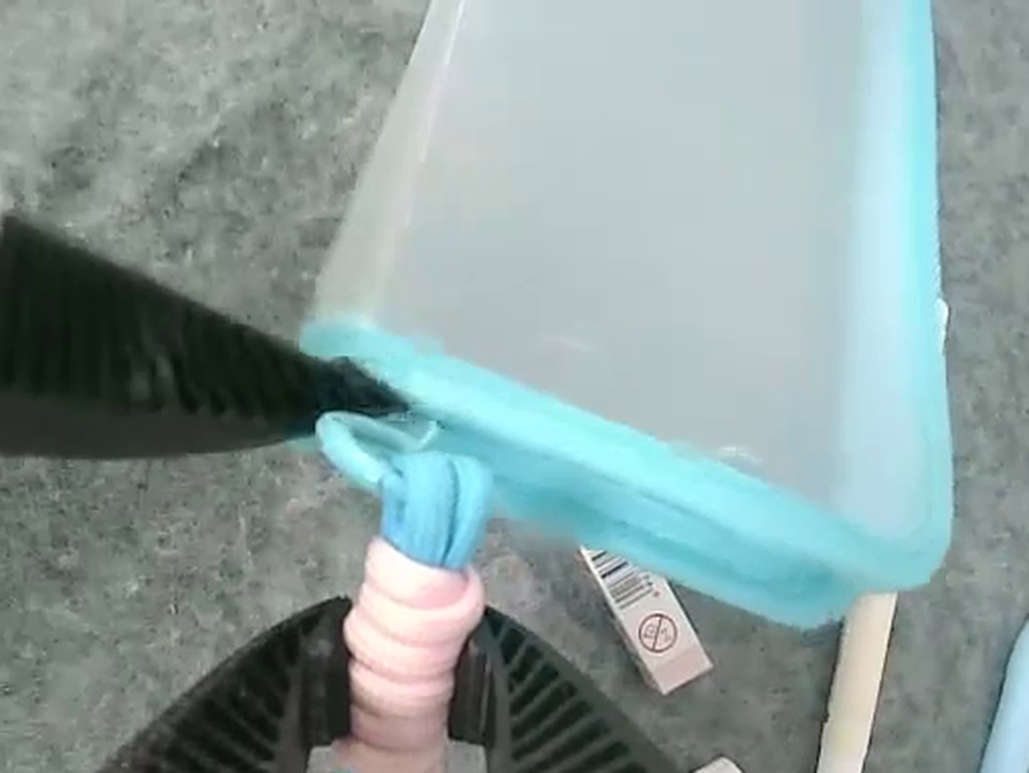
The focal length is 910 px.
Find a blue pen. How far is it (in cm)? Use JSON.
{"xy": [1003, 749], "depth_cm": 26.3}
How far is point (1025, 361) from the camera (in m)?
0.270
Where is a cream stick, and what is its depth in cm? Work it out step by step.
Position in the image: (858, 699)
Endpoints: (829, 692), (879, 702)
Size in the image = √((879 - 829)² + (702 - 692)²) = 51 px
Real size ≈ 1.4 cm
Distance = focal length · real size / size in the image = 910 · 1.4 / 51 = 25.0 cm
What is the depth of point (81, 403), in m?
0.112
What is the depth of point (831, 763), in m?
0.256
